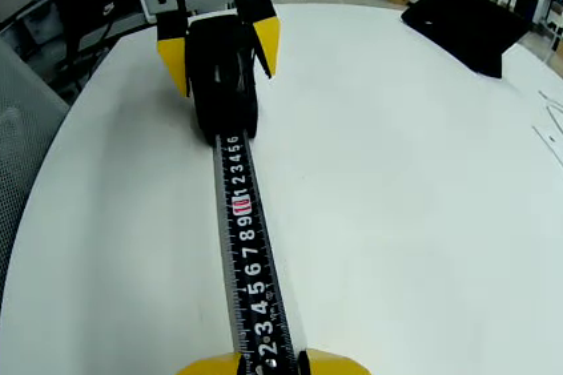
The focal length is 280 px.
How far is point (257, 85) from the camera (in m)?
0.26
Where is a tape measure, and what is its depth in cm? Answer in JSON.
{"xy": [264, 343], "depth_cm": 12.0}
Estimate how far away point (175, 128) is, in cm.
22.4
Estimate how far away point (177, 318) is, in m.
0.14
